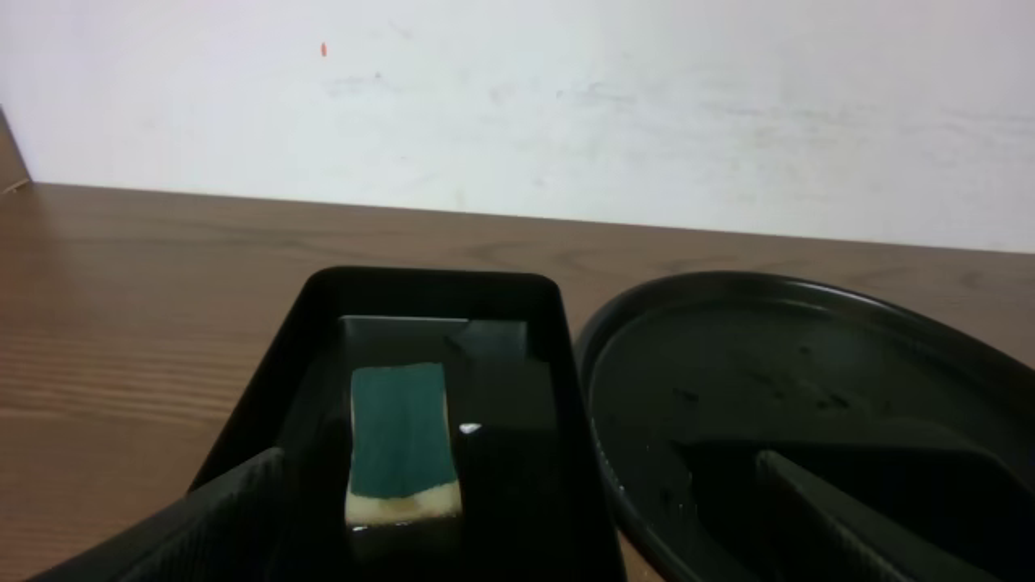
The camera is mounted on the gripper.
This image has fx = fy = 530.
How wide does the green scouring sponge measure? Answer in cm. Answer: Approximately 4.8 centimeters
Camera-to-green scouring sponge range? Answer in cm. Answer: Approximately 25.3 centimeters
